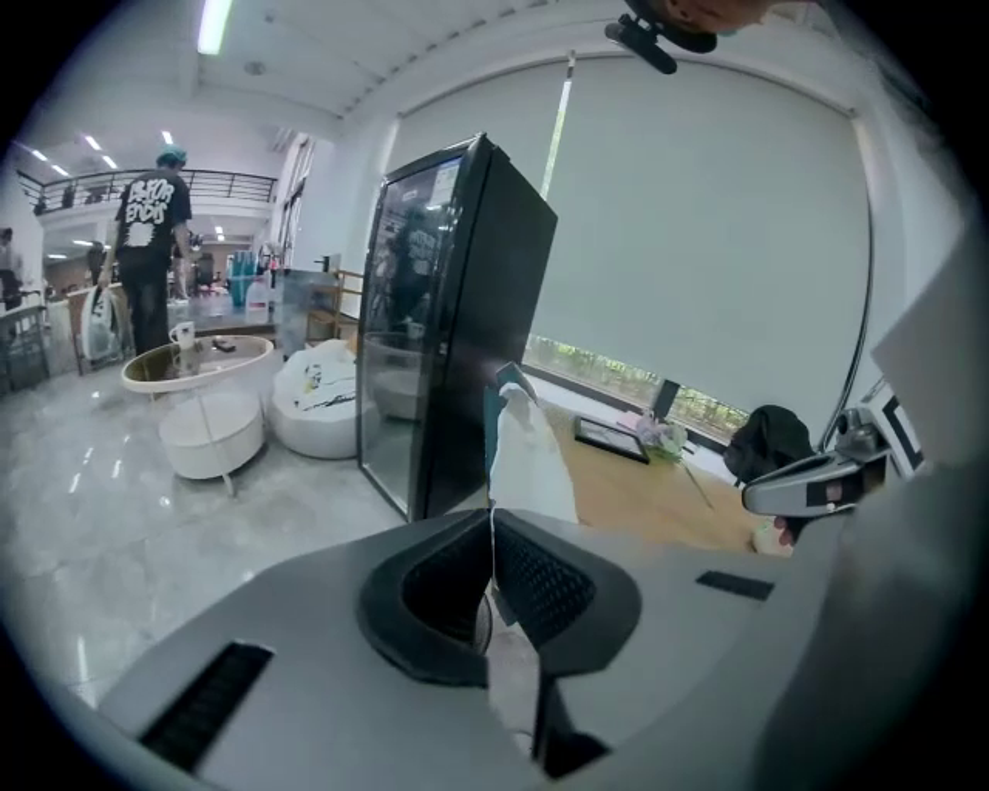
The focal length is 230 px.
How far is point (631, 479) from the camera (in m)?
0.425
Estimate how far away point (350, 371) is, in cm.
127.7
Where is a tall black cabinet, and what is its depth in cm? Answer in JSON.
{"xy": [447, 323], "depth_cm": 45.0}
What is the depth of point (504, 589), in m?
0.091
